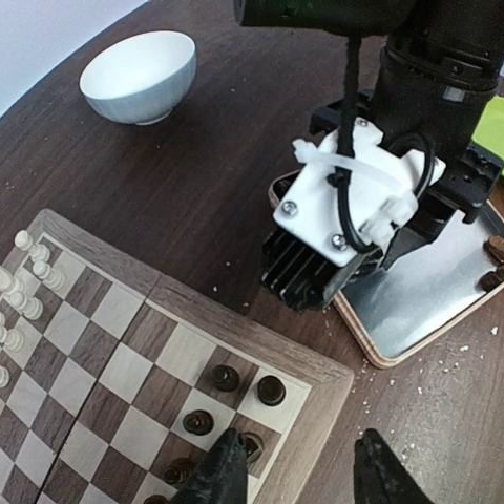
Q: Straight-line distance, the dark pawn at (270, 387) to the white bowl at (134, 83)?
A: About 0.336 metres.
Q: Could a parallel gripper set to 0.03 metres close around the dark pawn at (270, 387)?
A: Yes.
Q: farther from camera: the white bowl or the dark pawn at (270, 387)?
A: The white bowl.
